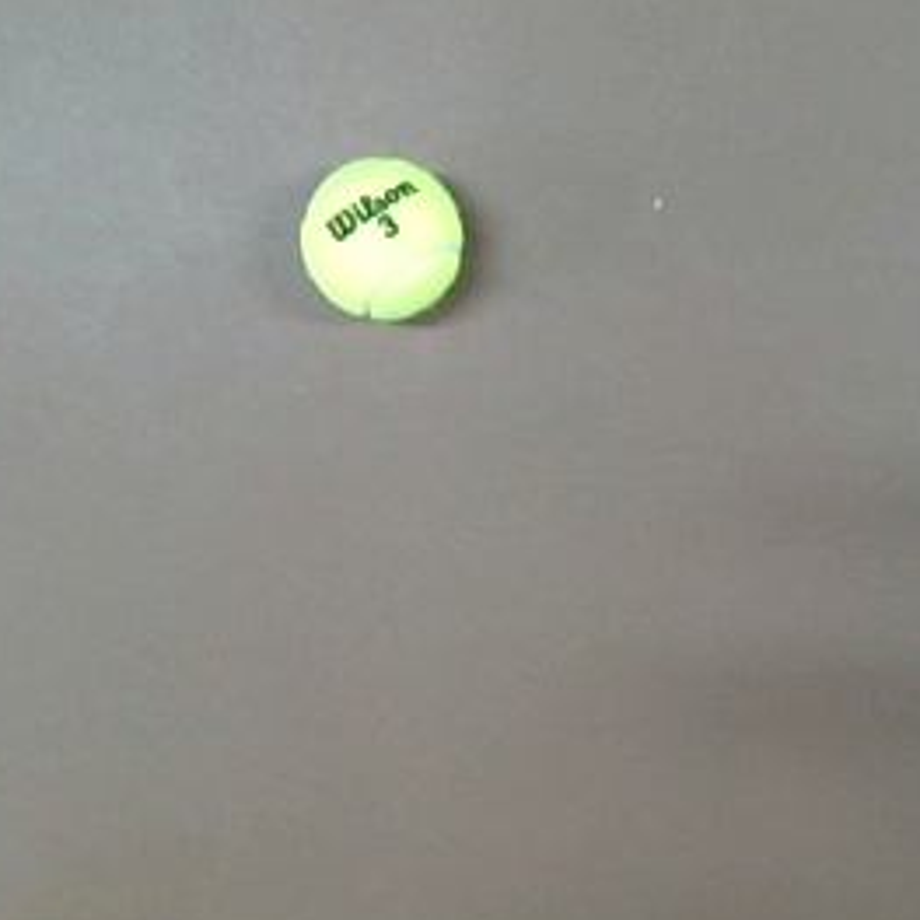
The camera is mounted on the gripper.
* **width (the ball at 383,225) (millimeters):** 68
